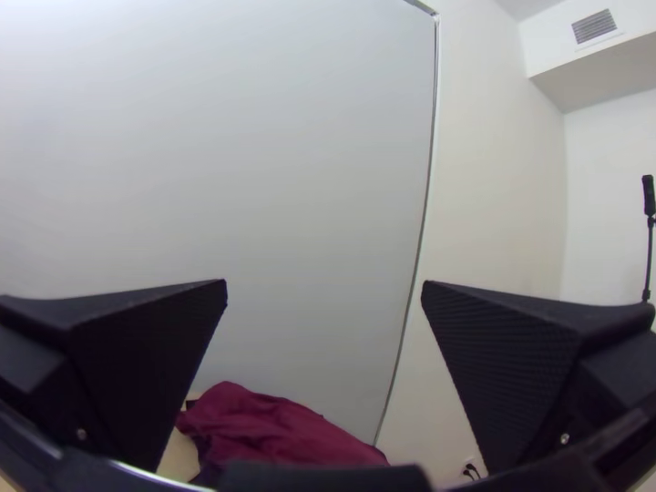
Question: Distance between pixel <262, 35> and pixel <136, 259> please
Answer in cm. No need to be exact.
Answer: 59 centimeters

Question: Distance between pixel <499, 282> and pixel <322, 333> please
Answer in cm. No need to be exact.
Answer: 65 centimeters

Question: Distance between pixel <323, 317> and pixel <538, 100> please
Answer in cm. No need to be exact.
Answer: 135 centimeters

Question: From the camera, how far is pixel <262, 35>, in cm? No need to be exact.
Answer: 62 centimeters

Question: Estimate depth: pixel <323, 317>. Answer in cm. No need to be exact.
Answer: 71 centimeters

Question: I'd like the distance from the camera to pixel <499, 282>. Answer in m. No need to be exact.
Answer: 0.96 meters

